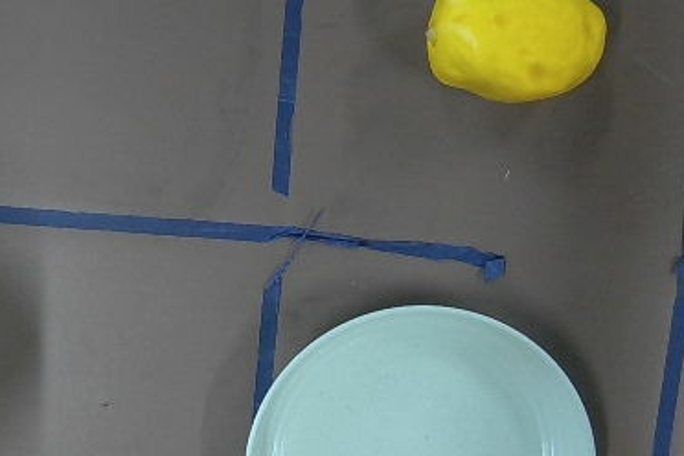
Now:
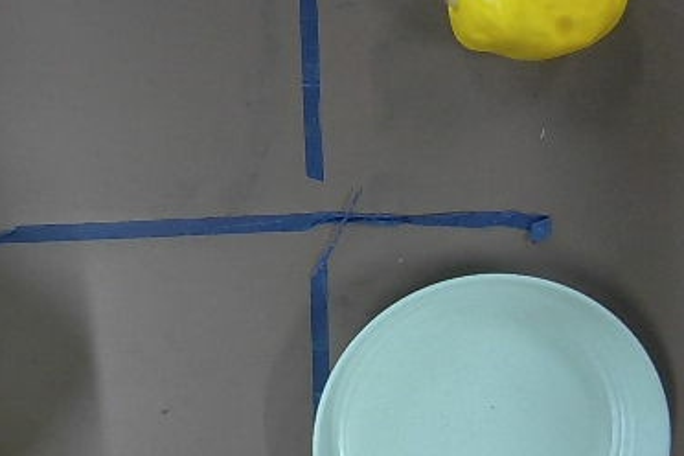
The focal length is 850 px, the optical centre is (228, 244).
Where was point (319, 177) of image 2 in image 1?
[283, 192]
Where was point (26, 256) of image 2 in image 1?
out of view
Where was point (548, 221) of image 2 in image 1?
[503, 261]
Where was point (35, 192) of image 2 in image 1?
[2, 173]
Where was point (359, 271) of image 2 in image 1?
[312, 288]
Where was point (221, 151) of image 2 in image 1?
[190, 155]
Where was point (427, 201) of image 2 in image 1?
[386, 228]
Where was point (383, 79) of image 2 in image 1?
[357, 103]
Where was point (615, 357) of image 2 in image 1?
[551, 402]
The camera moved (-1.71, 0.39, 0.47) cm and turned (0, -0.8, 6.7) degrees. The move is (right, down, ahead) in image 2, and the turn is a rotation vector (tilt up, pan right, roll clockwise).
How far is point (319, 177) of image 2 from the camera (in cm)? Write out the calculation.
In image 1: (283, 192)
Lens distortion: small
Corrected for the turn = (283, 192) rotated by (0, 0.8, -6.7) degrees = (288, 185)
Parallax in x = 288 - 319 = -31 px
Pixels from centre = 288 - 228 = 60 px
Depth = (focal length * move right - pixels from centre * move ahead) / parallax = (850 * (-1.71) - 60 * 0.47) / (-31) = (-1453.5 - 28.2) / (-31) = -1481.7 / (-31) = 47.8 cm
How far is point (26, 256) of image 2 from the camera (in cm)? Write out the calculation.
In image 1: out of view, so can't triangulate
Estimated depth ≈ 49.3 cm
